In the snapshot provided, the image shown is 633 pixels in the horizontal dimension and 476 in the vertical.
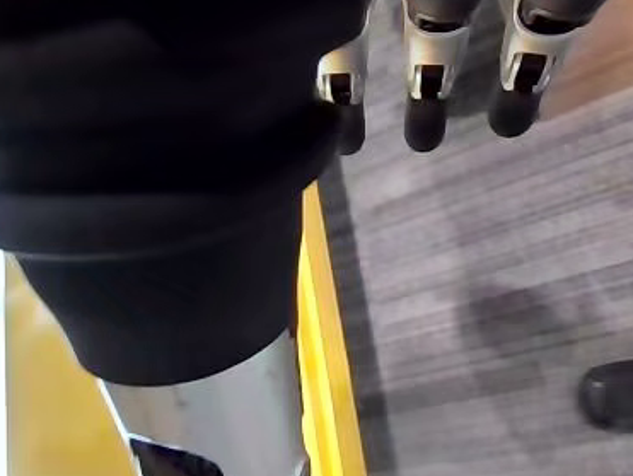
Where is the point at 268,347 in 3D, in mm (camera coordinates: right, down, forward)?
(-5, 13, 61)

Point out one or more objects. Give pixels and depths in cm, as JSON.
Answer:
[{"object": "floor", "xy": [531, 258], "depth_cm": 59.1}]

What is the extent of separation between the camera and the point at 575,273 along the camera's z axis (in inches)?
22.25

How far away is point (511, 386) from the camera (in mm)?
574

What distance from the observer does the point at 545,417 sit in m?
0.550

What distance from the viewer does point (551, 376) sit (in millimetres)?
555

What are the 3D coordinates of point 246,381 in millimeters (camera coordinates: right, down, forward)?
(-8, 17, 61)

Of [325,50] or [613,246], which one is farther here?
[613,246]

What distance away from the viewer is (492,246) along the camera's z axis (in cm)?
61.6

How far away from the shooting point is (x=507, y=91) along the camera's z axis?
0.549 feet

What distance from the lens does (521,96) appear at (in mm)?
167

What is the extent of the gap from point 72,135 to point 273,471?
49mm

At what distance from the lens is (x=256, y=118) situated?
5.3cm

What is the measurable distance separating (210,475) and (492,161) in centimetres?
62.8

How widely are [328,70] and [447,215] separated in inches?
21.29

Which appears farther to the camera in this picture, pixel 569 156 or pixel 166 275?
pixel 569 156

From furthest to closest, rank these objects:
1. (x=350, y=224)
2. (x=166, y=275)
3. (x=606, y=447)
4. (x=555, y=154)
(x=350, y=224) → (x=555, y=154) → (x=606, y=447) → (x=166, y=275)

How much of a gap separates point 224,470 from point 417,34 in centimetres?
12.6
